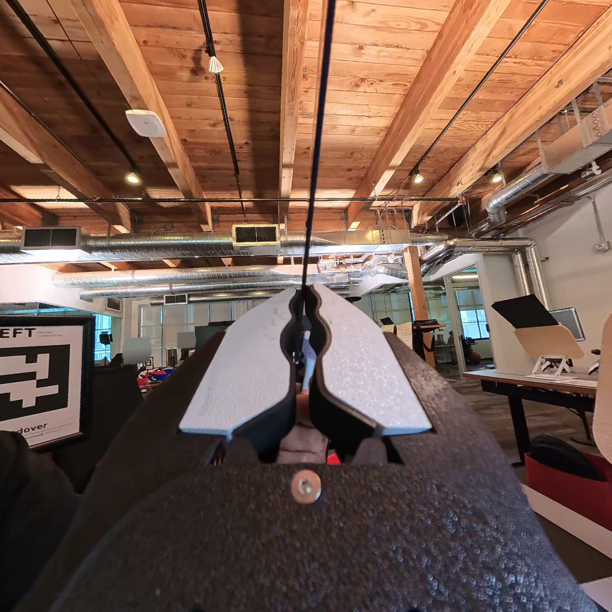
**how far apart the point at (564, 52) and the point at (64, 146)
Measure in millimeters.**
5067

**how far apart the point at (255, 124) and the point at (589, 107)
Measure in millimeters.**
3580

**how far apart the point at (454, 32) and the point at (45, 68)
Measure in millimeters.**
3262

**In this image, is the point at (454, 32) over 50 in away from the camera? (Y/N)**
Y.

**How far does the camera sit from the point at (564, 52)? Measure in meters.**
2.314

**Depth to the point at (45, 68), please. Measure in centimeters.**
210.9

